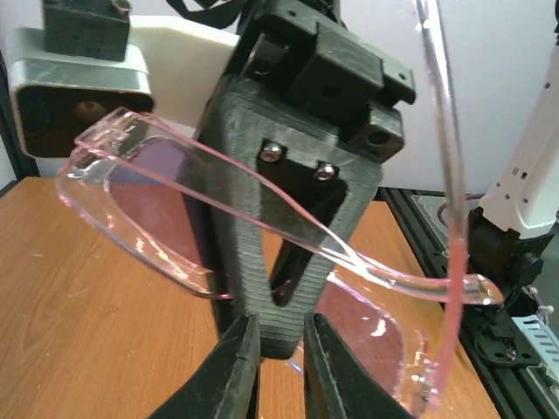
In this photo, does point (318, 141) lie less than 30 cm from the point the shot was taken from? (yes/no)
yes
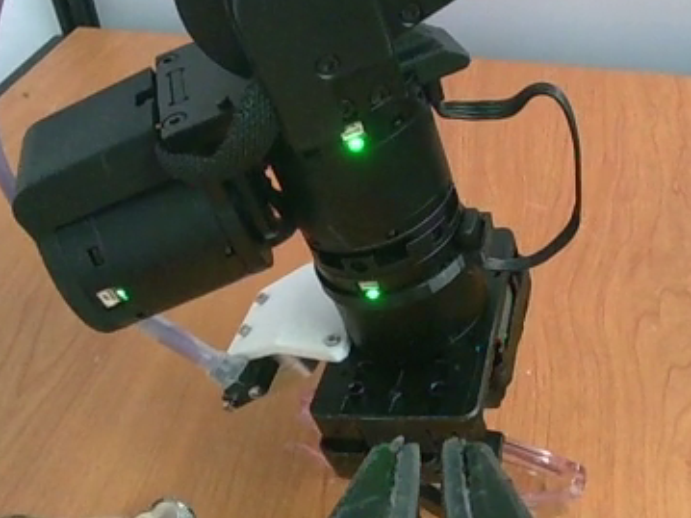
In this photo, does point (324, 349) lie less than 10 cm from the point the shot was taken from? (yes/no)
no
